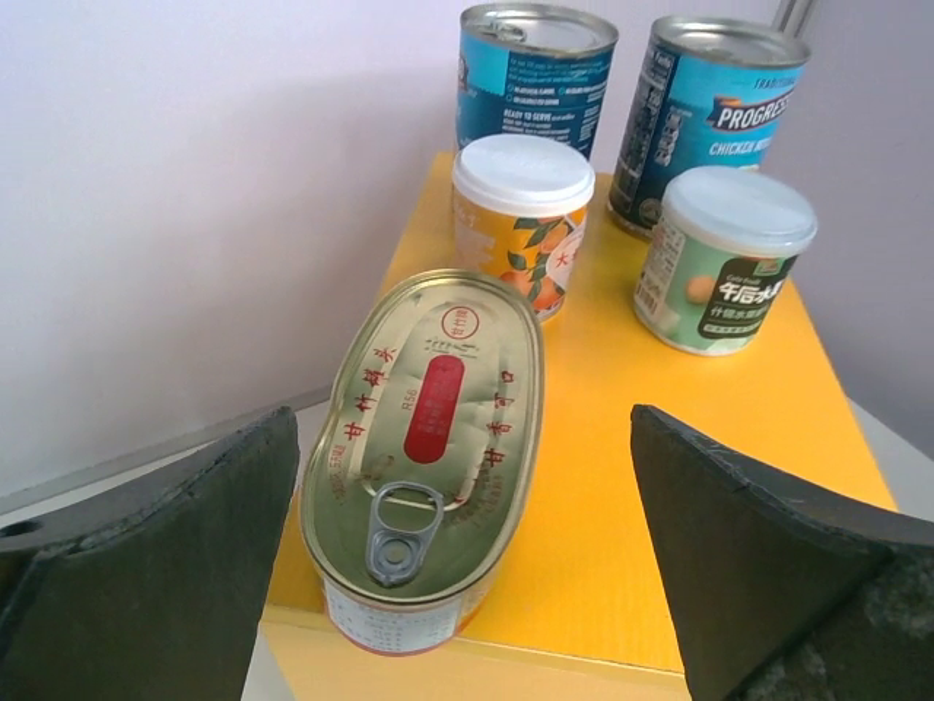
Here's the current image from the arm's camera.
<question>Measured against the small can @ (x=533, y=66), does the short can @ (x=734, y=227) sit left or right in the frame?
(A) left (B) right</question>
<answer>(B) right</answer>
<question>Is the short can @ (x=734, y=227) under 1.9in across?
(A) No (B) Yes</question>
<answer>(A) No</answer>
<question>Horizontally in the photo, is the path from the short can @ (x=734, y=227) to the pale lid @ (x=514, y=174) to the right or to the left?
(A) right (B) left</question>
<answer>(B) left</answer>
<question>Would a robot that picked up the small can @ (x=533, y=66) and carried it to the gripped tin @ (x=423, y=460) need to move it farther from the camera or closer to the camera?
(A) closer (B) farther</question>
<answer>(A) closer</answer>
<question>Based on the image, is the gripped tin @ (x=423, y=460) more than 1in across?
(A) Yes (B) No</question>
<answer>(A) Yes</answer>
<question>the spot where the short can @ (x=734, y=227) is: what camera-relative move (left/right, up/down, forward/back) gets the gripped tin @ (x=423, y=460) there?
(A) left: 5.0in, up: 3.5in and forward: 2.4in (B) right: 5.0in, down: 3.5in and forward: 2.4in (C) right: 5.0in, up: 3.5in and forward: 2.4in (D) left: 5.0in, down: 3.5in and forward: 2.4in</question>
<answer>(C) right: 5.0in, up: 3.5in and forward: 2.4in</answer>
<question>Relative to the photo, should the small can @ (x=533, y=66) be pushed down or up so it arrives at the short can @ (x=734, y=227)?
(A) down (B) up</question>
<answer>(A) down</answer>
